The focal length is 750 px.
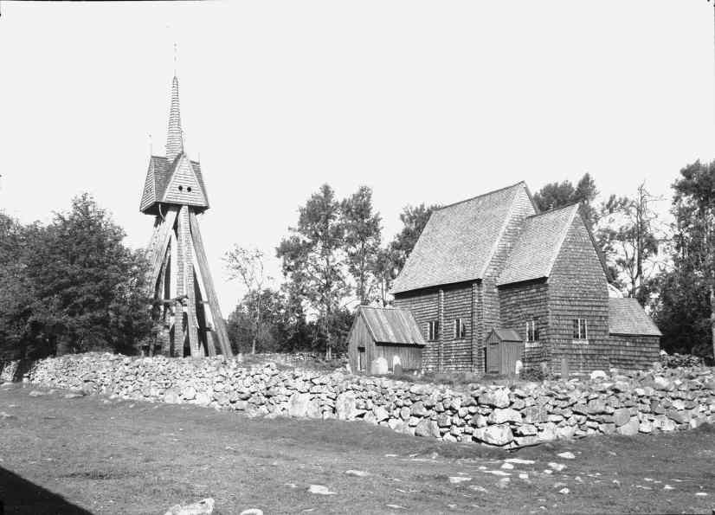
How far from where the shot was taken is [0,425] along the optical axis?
23.7 metres

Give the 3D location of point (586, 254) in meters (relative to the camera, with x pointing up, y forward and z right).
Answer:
(0.19, 41.06, 12.48)

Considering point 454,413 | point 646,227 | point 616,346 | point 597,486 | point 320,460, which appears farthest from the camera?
point 646,227

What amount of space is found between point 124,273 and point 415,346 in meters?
18.6

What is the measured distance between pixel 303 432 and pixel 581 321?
69.6ft

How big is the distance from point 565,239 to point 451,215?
1138 centimetres

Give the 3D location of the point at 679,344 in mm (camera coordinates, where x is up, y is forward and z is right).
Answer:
(-7068, 60906, 26067)

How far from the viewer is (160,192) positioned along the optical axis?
176 ft

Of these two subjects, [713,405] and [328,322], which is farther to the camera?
[328,322]

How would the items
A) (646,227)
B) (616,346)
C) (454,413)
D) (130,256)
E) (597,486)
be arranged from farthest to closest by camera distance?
1. (646,227)
2. (130,256)
3. (616,346)
4. (454,413)
5. (597,486)

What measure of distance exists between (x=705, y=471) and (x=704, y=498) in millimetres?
4341

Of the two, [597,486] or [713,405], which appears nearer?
[597,486]

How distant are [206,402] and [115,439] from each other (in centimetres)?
1020

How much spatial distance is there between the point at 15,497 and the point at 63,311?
32.9 meters

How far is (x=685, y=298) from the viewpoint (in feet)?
189

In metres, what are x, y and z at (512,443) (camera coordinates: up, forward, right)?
(-5.23, 21.16, 4.34)

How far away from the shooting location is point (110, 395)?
3525 centimetres

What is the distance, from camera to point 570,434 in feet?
70.7

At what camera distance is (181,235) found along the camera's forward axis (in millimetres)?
53312

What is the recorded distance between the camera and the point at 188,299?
52469 mm

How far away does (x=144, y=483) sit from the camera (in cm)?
1448

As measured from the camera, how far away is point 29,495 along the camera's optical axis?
1329cm

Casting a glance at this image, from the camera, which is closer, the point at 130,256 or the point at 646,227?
the point at 130,256
